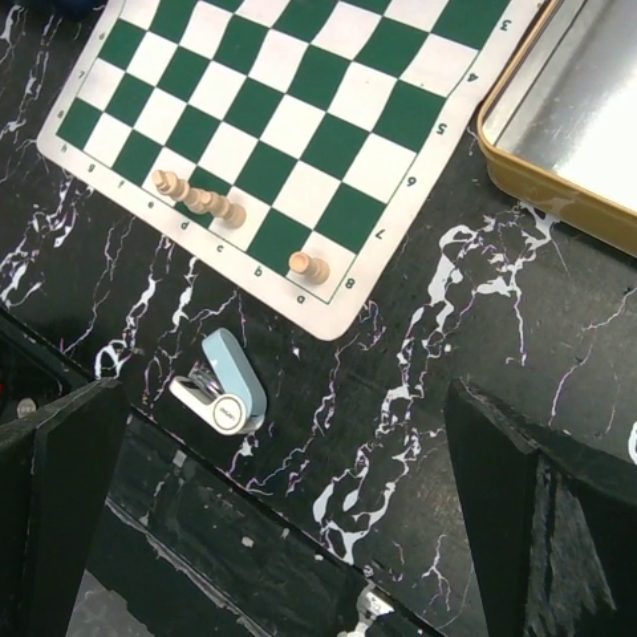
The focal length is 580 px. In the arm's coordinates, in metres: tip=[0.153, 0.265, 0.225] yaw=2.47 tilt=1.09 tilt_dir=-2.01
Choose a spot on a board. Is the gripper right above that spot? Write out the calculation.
Board: at (296, 100)
Where the gripper would land: (443, 407)
Error right in the image ≈ -0.088 m
Error up in the image ≈ 0.214 m
Image right, in the arm's axes = (cos(yaw), sin(yaw)) = (cos(2.47), sin(2.47)) = (-0.783, 0.622)
Image up, in the arm's axes = (-sin(yaw), cos(yaw)) = (-0.622, -0.783)
Move = error right × image right + error up × image up = -0.088 × (-0.783, 0.622) + 0.214 × (-0.622, -0.783) = (-0.064, -0.222) m
Target = tip + move = (0.153, 0.265) + (-0.064, -0.222) = (0.089, 0.043) m
Distance to move = √((-0.064)² + (-0.222)²) = 0.231 m
Lined up (within 0.02 m)? 0.231 ≥ 0.02, so no
